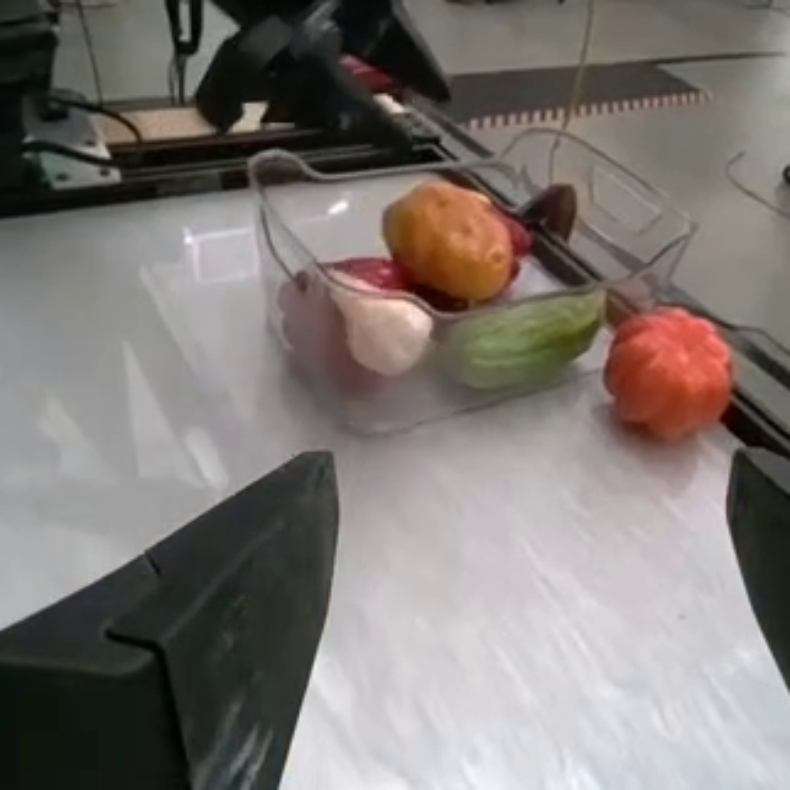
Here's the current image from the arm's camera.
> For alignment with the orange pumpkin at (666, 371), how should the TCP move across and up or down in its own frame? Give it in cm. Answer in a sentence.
Shift 11.1 centimetres to the right and 11.9 centimetres down.
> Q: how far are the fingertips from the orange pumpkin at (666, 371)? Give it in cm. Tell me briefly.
Approximately 37.8 centimetres.
